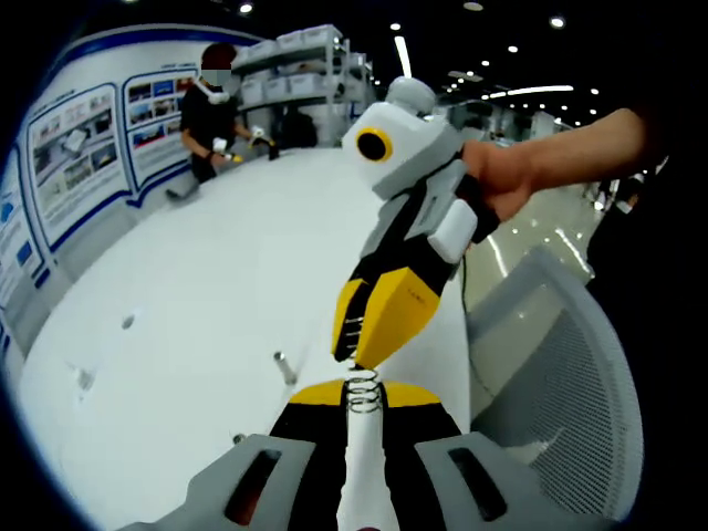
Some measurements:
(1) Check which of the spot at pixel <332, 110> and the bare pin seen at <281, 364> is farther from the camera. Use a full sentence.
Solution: Of the spot at pixel <332, 110> and the bare pin seen at <281, 364>, the one with the larger depth is the spot at pixel <332, 110>.
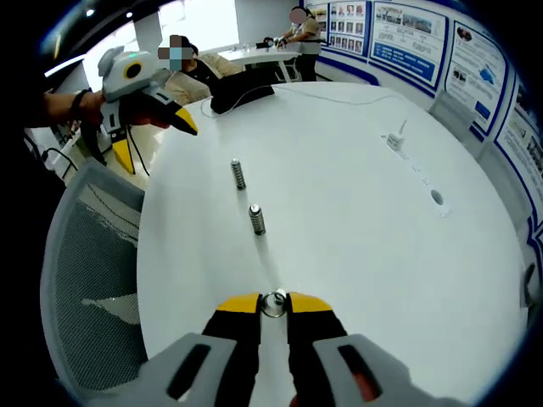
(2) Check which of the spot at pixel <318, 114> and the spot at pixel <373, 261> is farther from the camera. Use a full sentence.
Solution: Of the spot at pixel <318, 114> and the spot at pixel <373, 261>, the one with the larger depth is the spot at pixel <318, 114>.
